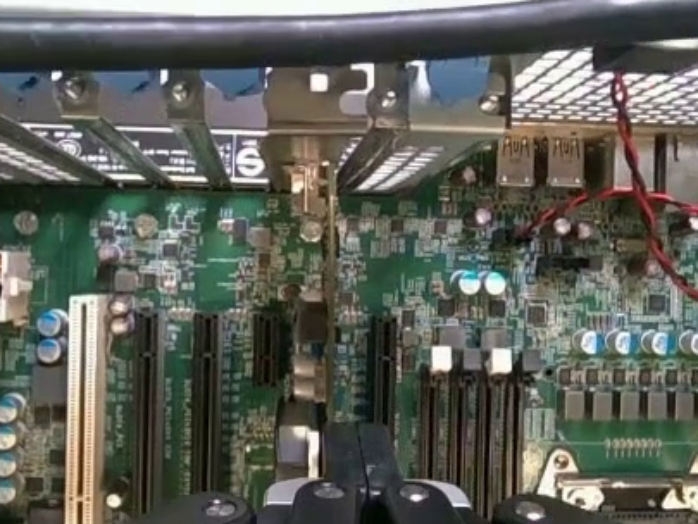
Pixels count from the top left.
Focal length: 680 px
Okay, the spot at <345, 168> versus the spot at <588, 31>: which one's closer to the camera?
the spot at <588, 31>
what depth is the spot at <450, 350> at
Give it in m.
0.230 metres
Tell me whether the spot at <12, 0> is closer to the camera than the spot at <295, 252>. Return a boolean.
true
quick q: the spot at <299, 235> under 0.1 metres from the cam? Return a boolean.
false
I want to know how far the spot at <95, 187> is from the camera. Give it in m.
0.235 metres
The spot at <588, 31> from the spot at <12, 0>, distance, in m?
0.077 metres
